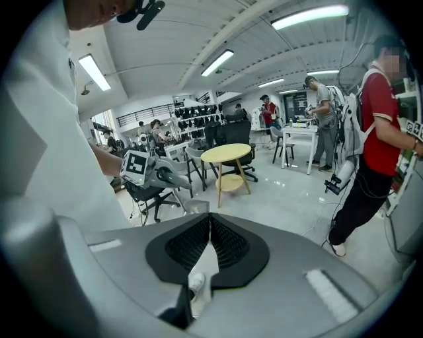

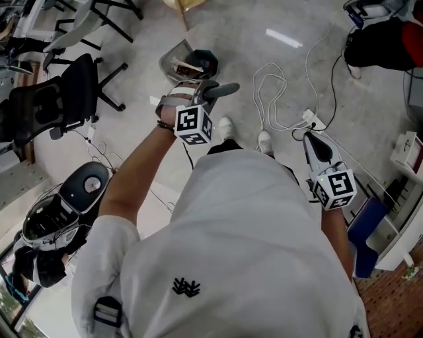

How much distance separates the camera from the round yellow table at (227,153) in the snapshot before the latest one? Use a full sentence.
The round yellow table at (227,153) in the snapshot before the latest one lies at roughly 1.07 m from the camera.
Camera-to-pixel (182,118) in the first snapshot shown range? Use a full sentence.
Pixel (182,118) in the first snapshot shown appears at a camera distance of 3.10 m.
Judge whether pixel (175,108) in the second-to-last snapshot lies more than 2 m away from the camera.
yes
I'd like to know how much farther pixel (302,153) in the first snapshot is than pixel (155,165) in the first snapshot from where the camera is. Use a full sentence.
Pixel (302,153) in the first snapshot is farther from the camera than pixel (155,165) in the first snapshot by 1.83 m.
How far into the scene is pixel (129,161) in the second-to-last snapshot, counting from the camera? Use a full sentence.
Relative to the camera, pixel (129,161) in the second-to-last snapshot sits at a depth of 0.22 m.
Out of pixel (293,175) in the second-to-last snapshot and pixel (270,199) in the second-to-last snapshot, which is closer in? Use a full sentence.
Looking at pixel (293,175) in the second-to-last snapshot and pixel (270,199) in the second-to-last snapshot, what sits nearer the lens is pixel (270,199) in the second-to-last snapshot.
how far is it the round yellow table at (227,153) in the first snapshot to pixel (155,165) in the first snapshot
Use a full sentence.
The segment joining the round yellow table at (227,153) in the first snapshot and pixel (155,165) in the first snapshot has a length of 0.85 m.
